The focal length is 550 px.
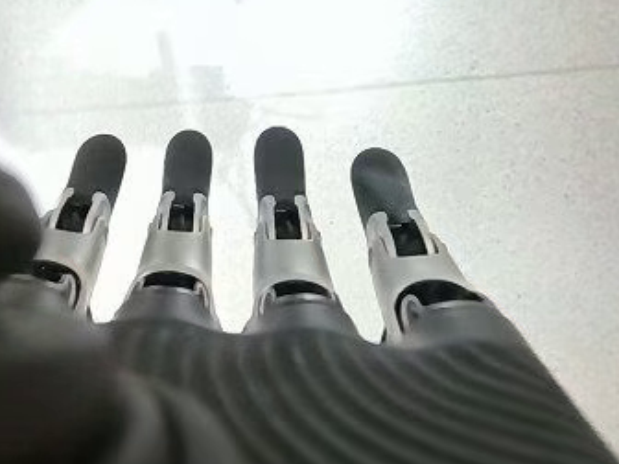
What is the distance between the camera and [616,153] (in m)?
0.650

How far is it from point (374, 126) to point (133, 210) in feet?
0.937

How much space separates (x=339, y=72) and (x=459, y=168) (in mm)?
172

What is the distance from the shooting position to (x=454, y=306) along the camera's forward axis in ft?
0.301

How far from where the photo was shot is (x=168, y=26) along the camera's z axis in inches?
20.77

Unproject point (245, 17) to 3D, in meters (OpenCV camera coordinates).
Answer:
(-0.062, -0.219, 0.539)

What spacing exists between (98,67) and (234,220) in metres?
0.234

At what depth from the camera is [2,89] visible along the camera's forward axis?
0.519m

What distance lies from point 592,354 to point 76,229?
30.54 inches

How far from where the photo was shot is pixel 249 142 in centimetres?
60.2

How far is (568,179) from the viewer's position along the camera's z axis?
2.169 feet

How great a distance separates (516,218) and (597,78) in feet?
0.545

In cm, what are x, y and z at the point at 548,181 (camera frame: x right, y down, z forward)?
(25.1, -5.9, 66.1)

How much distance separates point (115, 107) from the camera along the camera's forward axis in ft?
1.815

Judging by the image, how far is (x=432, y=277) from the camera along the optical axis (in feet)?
0.323

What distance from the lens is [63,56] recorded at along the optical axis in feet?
1.702

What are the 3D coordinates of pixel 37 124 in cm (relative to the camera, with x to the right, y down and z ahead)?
(-29.2, -11.4, 54.2)

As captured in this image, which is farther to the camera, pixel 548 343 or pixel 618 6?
pixel 548 343

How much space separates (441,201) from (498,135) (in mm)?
92

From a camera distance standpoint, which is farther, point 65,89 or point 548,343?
point 548,343
